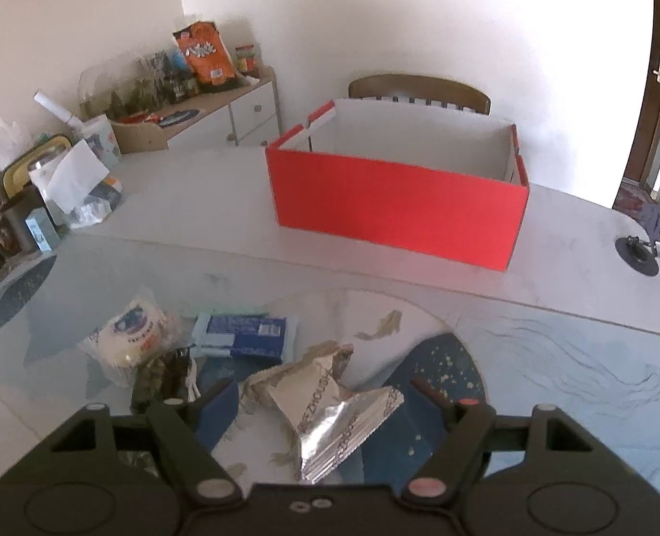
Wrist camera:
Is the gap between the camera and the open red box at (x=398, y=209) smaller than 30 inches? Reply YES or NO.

YES

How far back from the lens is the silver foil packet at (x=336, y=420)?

The silver foil packet at (x=336, y=420) appears at a camera distance of 8.8 inches.

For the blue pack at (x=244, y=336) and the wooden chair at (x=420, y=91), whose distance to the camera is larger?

Of the blue pack at (x=244, y=336) and the wooden chair at (x=420, y=91), the camera is farther from the wooden chair.

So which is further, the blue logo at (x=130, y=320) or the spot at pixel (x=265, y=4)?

Seen from the camera, of the blue logo at (x=130, y=320) and the spot at pixel (x=265, y=4) the further one is the spot at pixel (x=265, y=4).

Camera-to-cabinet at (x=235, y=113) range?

The camera is separated from the cabinet at (x=235, y=113) by 38.9 inches.

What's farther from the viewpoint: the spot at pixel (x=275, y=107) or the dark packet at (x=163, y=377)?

In this photo, of the spot at pixel (x=275, y=107) and the dark packet at (x=163, y=377), the more distant one is the spot at pixel (x=275, y=107).

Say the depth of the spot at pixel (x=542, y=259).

The z-distance from the camera to the spot at pixel (x=542, y=259) is 14.9 inches.

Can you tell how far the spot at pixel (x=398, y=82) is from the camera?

Looking through the camera, the spot at pixel (x=398, y=82) is about 40.4 inches away.

